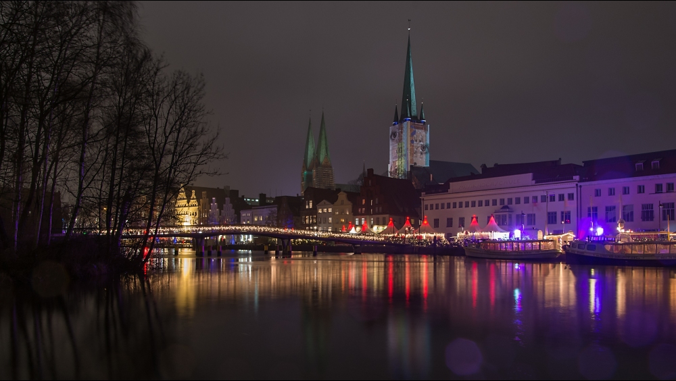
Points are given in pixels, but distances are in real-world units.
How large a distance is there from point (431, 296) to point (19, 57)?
16.7 m

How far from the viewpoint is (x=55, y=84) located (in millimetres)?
21109

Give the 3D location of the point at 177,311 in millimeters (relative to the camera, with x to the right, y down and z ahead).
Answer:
(-4646, 3511, 17641)

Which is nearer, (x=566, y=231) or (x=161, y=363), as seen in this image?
(x=161, y=363)

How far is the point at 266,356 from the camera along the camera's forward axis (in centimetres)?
1150

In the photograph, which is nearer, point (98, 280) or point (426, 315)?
point (426, 315)

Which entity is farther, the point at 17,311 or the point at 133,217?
the point at 133,217

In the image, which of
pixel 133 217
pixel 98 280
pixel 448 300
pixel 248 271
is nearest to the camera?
pixel 448 300

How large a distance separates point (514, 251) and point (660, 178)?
1817 centimetres

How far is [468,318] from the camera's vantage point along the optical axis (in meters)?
16.8

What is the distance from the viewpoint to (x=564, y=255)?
206 feet

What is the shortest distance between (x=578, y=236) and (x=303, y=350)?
66.7 m

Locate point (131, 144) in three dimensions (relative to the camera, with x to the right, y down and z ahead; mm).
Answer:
(-10110, -2267, 29844)

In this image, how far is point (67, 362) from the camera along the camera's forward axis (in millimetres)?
10859

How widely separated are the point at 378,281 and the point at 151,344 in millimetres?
19014

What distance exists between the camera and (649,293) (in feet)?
82.3

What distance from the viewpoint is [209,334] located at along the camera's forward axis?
13.7 m

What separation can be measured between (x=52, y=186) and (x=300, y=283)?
11625mm

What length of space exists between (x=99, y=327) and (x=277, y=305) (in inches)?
239

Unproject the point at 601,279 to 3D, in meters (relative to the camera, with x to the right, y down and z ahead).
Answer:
(14.51, 4.88, 33.50)

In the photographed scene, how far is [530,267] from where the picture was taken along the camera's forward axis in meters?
47.6

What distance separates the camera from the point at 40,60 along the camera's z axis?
2048 cm

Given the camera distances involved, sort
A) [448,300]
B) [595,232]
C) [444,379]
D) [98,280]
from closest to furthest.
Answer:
1. [444,379]
2. [448,300]
3. [98,280]
4. [595,232]
